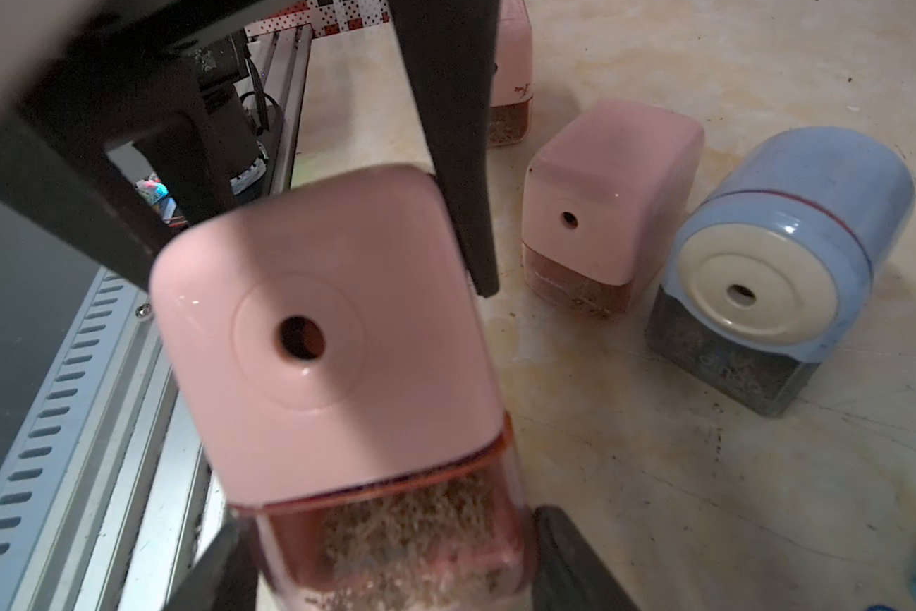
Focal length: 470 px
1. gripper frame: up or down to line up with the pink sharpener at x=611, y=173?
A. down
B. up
B
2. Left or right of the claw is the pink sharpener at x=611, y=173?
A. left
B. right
B
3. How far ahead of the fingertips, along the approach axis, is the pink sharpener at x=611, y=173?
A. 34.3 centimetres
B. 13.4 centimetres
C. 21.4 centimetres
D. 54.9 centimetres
B
